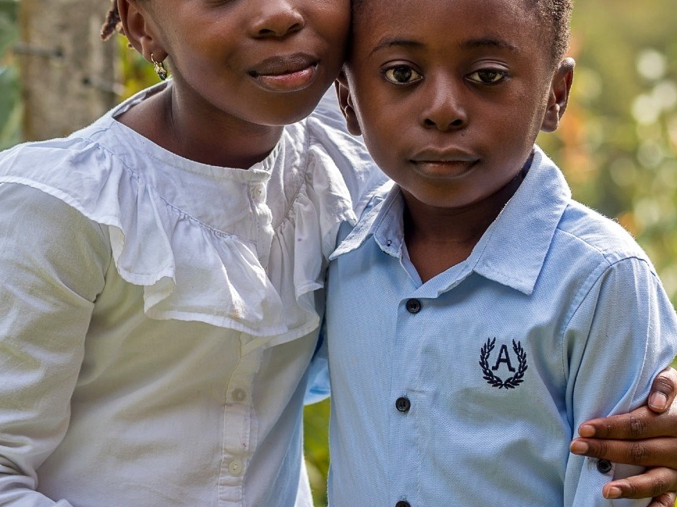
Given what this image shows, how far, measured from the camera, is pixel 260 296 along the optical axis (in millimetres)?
1624

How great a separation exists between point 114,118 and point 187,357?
0.94ft

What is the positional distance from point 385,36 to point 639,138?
4223 mm

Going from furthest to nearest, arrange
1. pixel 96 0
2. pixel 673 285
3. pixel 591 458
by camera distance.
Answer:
pixel 673 285, pixel 96 0, pixel 591 458

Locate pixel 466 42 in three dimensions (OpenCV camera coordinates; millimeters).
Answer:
(128, -212, 1551)

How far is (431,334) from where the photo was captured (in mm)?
1581

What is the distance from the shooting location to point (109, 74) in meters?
2.18

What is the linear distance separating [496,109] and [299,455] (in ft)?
1.61

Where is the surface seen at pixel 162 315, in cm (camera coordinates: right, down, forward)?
(-18, 6, 156)

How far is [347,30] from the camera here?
64.0 inches

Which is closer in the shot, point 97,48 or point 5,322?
point 5,322

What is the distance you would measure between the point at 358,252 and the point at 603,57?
51.5 feet

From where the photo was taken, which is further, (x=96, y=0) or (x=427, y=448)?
(x=96, y=0)

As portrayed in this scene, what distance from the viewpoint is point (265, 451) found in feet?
5.58

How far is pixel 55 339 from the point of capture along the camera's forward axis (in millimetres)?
1525

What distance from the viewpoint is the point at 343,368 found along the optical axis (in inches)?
65.7

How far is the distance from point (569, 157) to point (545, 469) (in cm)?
360

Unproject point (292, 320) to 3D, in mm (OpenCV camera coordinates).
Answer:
(-49, 71, 1659)

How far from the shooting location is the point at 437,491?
1562 millimetres

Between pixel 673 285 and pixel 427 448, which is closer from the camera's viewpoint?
pixel 427 448

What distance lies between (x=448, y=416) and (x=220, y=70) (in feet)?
1.38

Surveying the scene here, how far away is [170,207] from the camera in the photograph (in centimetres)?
161

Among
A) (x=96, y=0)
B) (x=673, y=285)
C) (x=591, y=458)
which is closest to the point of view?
(x=591, y=458)
